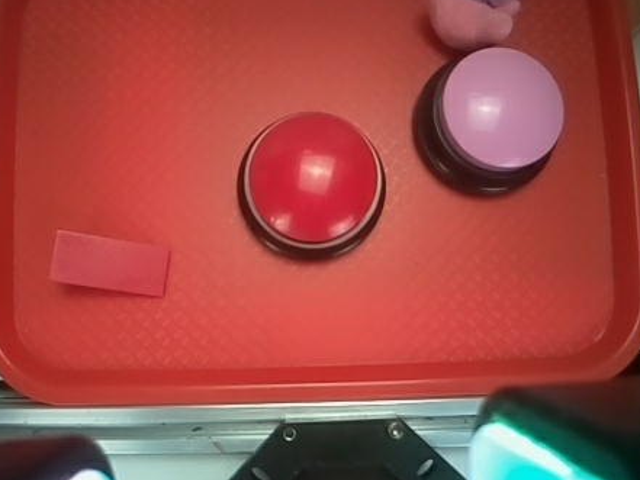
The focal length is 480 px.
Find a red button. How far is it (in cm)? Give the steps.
Pixel: (311, 187)
Endpoints: (241, 184), (383, 184)
Apparent size = 383 - 241 = 142 px
Actual size ≈ 8.0 cm
Depth = focal length × actual size / apparent size = 480 × 8.0 / 142 = 27.0 cm
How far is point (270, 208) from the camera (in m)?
0.266
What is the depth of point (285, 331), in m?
0.289
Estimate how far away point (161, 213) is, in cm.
29.0
